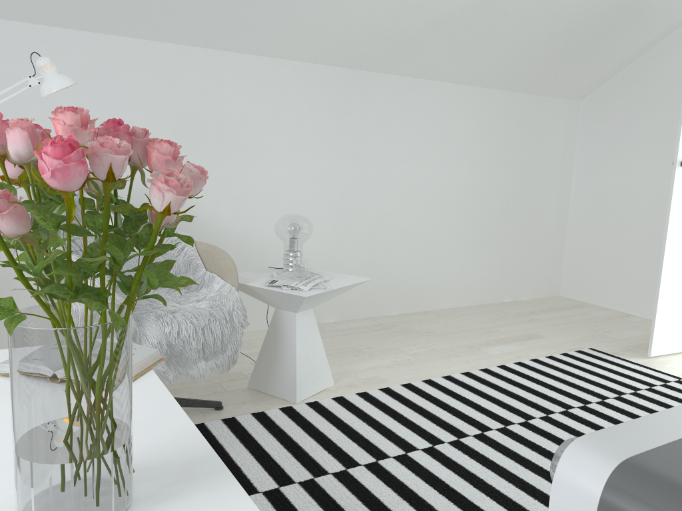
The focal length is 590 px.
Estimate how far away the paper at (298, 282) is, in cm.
260.8
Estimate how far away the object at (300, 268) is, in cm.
259.8
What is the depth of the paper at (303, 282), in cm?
260.8
